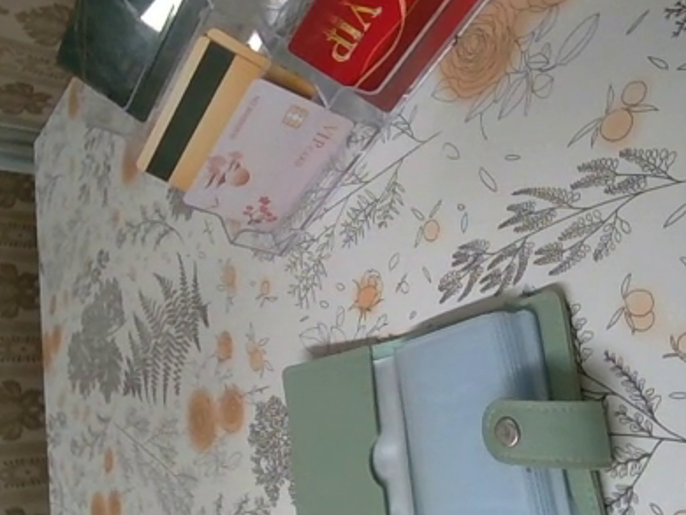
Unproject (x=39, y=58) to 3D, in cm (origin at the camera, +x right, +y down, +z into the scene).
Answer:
(-31.9, -20.8, 73.9)

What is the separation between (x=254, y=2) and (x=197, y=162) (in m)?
0.083

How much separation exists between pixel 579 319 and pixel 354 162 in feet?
0.475

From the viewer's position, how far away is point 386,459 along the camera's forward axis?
292mm

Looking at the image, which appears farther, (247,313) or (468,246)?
(247,313)

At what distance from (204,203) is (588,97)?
19.9 centimetres

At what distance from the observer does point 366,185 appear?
0.331 meters

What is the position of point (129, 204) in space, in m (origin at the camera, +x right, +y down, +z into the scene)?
(-0.175, -0.043, 0.568)

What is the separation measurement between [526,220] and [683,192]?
58 millimetres

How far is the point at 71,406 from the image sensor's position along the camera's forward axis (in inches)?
25.86

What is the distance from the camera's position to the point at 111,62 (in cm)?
34.3

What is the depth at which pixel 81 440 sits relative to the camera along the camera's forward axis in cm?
62.8

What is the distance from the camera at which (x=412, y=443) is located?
276 millimetres

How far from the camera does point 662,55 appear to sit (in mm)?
221

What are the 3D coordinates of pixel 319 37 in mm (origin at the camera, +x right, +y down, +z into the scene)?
(-10, -92, 295)

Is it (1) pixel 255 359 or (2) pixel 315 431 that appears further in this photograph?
(1) pixel 255 359

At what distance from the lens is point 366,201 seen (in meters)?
0.330

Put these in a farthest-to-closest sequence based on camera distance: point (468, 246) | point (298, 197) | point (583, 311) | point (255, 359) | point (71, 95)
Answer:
1. point (71, 95)
2. point (255, 359)
3. point (298, 197)
4. point (468, 246)
5. point (583, 311)

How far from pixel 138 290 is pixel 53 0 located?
1.030ft

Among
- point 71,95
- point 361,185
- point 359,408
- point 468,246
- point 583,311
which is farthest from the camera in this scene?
point 71,95

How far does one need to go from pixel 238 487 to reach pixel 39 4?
1.679ft

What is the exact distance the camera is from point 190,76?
324 mm
